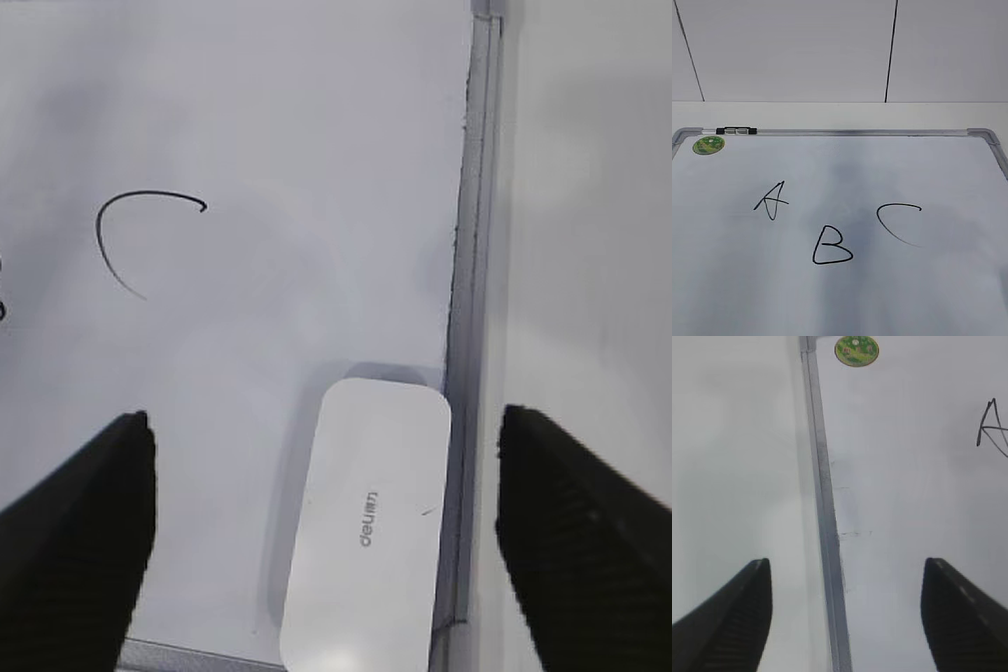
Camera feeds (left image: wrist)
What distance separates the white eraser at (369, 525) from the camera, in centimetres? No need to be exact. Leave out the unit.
30

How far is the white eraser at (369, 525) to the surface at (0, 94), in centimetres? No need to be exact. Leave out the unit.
39

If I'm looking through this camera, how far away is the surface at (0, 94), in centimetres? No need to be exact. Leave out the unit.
47

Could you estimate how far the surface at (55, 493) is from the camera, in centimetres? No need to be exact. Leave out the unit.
9

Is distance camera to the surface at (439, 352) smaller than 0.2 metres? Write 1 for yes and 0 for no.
0

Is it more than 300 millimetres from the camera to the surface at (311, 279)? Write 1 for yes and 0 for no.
1

